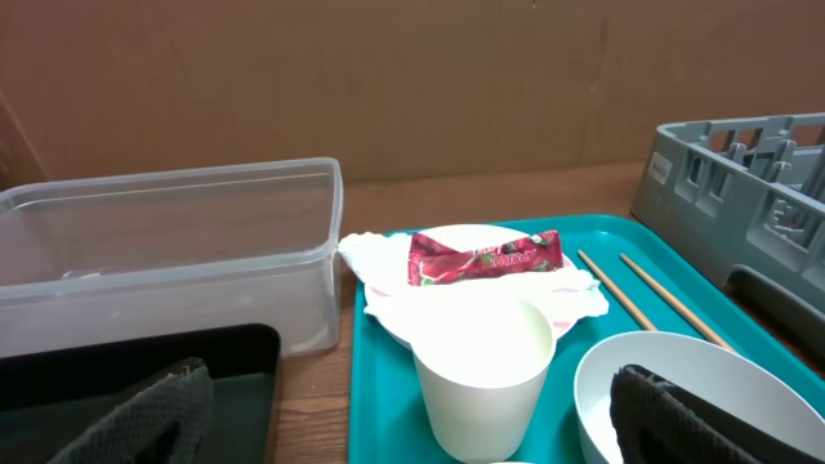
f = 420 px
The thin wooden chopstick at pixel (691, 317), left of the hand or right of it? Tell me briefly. The thin wooden chopstick at pixel (691, 317)? right.
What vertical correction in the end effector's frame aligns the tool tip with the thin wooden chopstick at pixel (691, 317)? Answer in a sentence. The gripper should go 13.5 centimetres down.
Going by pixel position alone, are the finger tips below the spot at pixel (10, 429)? No.
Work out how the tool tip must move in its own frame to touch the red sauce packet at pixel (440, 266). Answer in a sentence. The gripper should go 2.4 centimetres right, 11.7 centimetres down and 25.0 centimetres forward.
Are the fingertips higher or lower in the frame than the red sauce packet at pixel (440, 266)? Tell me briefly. The fingertips are lower in the frame.
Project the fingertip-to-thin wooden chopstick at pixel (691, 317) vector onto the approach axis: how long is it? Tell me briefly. About 19.9 centimetres, forward only.
